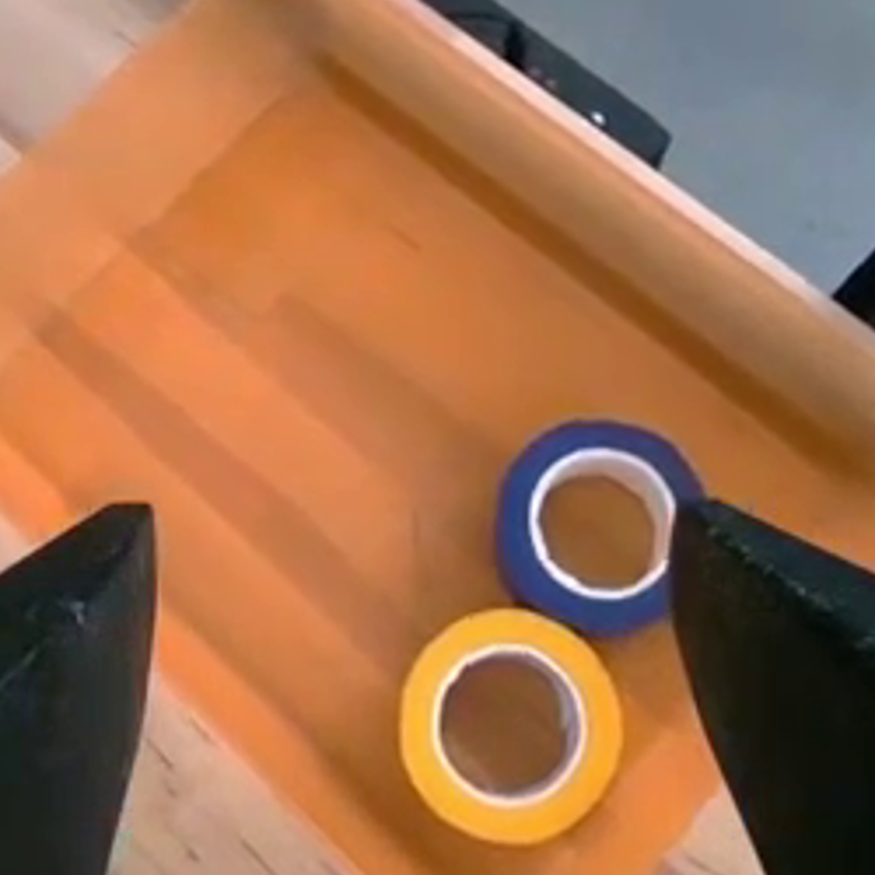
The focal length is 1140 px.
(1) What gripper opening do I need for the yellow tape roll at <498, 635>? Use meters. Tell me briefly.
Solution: Somewhere near 0.060 metres.
